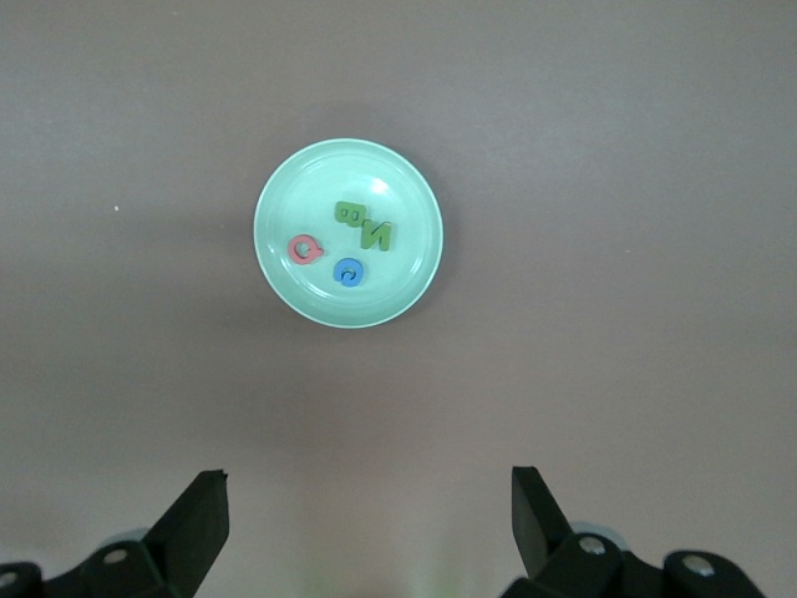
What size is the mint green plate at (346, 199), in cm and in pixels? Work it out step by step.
Real size ≈ 19.7 cm
Edges: (281, 166), (415, 300)
Size in the image = √((415 - 281)² + (300 - 166)²) = 190 px
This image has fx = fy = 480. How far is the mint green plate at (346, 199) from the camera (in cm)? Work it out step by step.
Distance = focal length · real size / size in the image = 480 · 19.7 / 190 = 49.8 cm
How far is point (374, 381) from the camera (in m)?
0.57
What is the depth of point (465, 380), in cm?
56.3
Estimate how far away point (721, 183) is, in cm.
49.6
